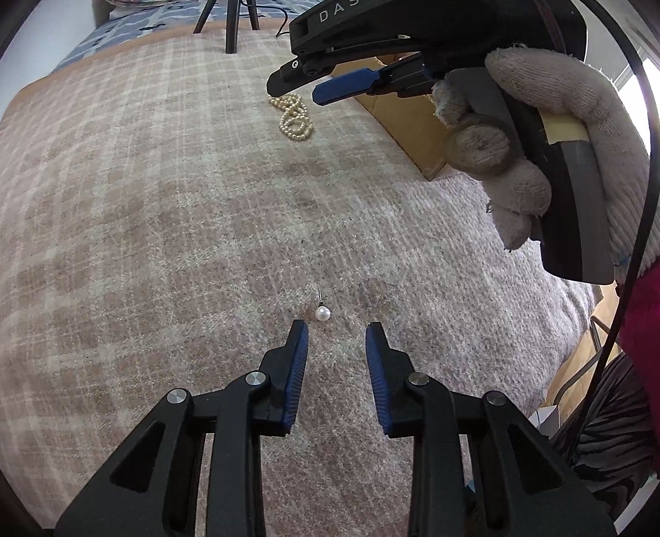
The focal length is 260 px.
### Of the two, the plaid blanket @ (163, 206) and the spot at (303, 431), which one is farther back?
Between the plaid blanket @ (163, 206) and the spot at (303, 431), the one lying at greater depth is the plaid blanket @ (163, 206).

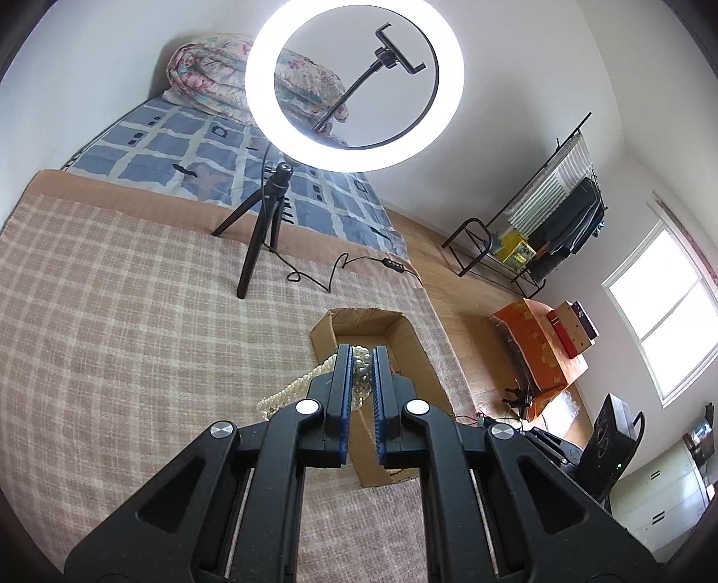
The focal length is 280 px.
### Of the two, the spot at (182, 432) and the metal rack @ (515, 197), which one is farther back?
Between the spot at (182, 432) and the metal rack @ (515, 197), the one lying at greater depth is the metal rack @ (515, 197).

